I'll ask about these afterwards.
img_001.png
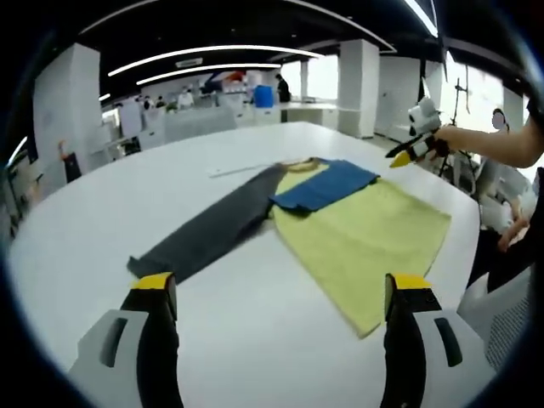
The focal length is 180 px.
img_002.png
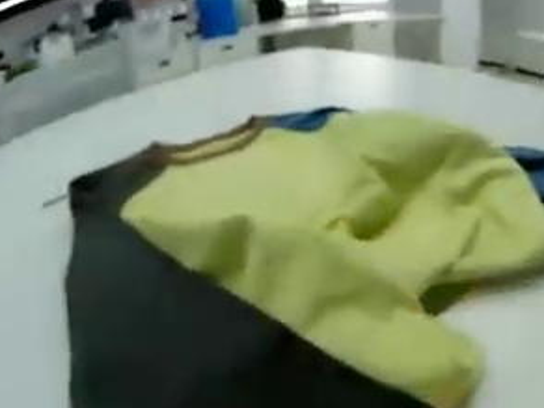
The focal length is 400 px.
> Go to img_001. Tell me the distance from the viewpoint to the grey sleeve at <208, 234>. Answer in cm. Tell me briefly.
Depth: 28.1 centimeters.
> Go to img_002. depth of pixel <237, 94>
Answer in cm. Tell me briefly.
Looks like 66.7 centimeters.
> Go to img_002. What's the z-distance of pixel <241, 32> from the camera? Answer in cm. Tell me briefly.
Maybe 255.2 centimeters.
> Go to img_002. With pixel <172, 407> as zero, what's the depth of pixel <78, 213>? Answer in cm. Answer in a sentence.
Pixel <78, 213> is farther by 15.9 centimeters.
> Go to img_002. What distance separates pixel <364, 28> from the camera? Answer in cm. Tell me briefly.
About 279.5 centimeters.
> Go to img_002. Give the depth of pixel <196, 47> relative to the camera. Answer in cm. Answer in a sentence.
It's about 224.8 centimeters away.
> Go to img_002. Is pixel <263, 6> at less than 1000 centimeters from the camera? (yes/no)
yes
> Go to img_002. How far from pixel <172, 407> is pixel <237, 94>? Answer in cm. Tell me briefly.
Close to 59.6 centimeters.
